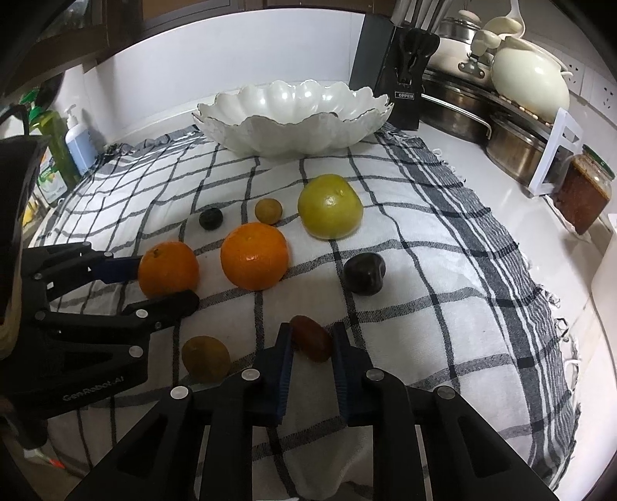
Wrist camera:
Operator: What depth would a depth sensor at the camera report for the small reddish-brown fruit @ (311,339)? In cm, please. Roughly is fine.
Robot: around 12 cm
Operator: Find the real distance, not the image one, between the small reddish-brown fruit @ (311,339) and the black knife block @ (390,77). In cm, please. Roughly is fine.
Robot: around 41 cm
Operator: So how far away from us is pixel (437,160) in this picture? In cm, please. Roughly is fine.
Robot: around 28 cm
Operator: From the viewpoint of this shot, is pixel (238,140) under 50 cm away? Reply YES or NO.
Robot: YES
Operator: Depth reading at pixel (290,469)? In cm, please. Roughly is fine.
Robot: around 9 cm
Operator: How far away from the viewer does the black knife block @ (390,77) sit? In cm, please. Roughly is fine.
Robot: around 28 cm
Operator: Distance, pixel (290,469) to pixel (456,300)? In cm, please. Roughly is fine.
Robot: around 15 cm
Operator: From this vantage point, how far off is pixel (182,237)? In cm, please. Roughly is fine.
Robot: around 19 cm
